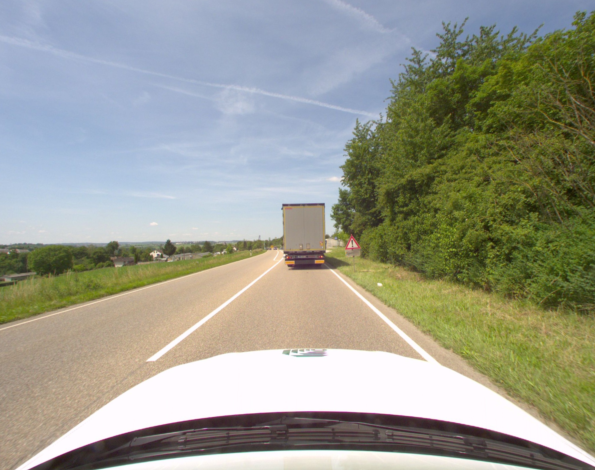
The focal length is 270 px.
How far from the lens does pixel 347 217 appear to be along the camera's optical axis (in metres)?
47.3

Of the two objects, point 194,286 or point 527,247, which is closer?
point 527,247

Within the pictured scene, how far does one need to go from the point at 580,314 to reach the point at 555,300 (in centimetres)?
61

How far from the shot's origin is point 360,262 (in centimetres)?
1933

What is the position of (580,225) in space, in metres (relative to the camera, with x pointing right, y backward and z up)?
(5.56, -5.33, 0.18)

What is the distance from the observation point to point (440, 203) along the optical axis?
999 centimetres

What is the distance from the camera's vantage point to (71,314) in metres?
7.03

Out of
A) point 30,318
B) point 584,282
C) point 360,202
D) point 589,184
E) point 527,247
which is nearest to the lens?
point 584,282

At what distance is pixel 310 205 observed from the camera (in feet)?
52.8

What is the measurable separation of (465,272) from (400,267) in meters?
6.66

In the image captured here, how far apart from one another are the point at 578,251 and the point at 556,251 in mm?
455

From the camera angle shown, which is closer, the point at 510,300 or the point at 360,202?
the point at 510,300

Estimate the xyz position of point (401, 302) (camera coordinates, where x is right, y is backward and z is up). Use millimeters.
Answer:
(2456, -6404, -1580)

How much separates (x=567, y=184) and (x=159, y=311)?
10560 mm

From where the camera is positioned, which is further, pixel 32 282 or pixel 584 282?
pixel 32 282

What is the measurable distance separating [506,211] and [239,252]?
153ft

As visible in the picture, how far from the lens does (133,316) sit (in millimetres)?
6305

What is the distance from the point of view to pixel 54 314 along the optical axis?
7.23m

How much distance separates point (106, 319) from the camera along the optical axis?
6.22 m

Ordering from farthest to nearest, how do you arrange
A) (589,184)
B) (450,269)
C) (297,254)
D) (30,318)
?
(297,254), (450,269), (30,318), (589,184)

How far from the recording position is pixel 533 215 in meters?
7.21

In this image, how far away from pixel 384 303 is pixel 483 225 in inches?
162

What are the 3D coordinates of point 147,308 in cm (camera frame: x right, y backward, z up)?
(-392, -714, -191)
